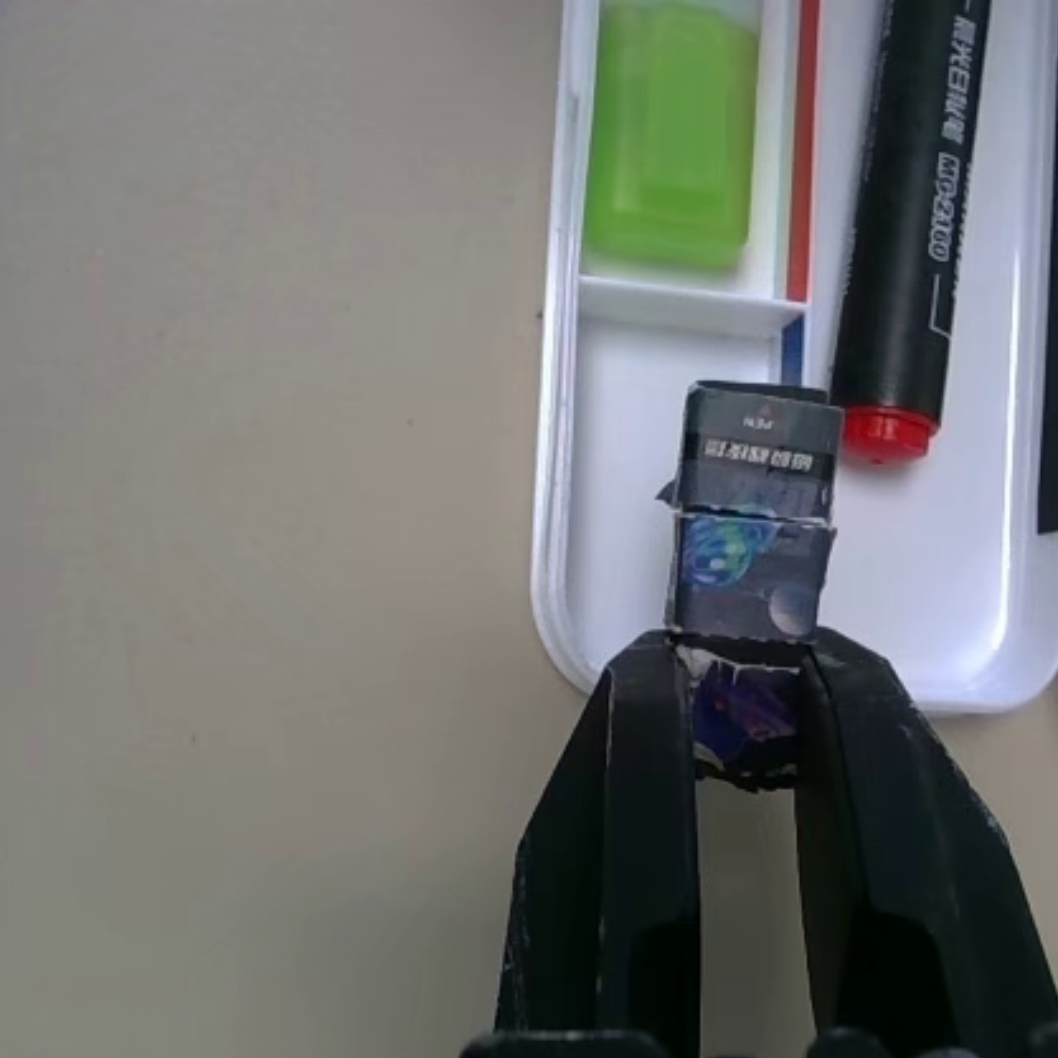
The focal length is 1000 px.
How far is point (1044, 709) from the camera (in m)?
0.18
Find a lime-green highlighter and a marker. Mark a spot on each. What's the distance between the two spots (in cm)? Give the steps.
Lime-green highlighter: pixel (678, 62), depth ≈ 14.9 cm
Marker: pixel (891, 353), depth ≈ 15.4 cm
Offset across the image ≈ 5.4 cm
Depth offset = 15.4 − 14.9 = 0.5 cm
Total distance = √(offset across the image² + depth offset²) = √(5.4² + 0.5²) = 5.4 cm
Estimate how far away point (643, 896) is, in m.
0.08
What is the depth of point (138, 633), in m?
0.16
